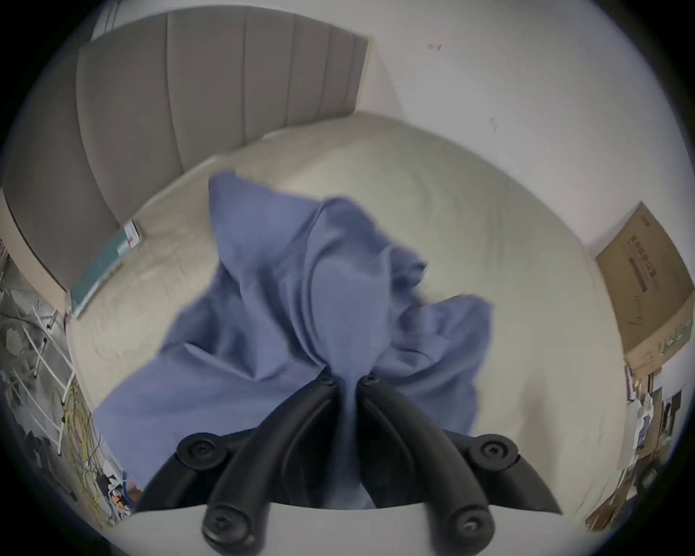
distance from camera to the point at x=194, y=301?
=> approx. 15.2cm
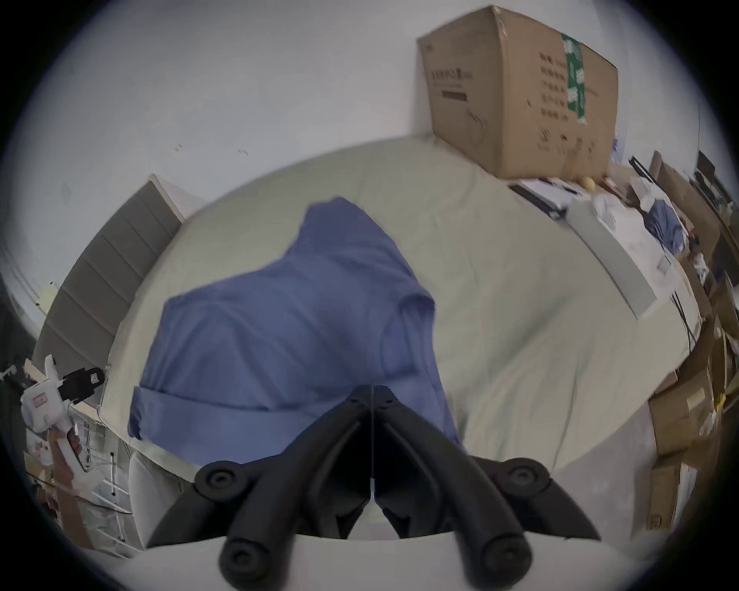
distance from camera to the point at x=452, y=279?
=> approx. 31.2cm
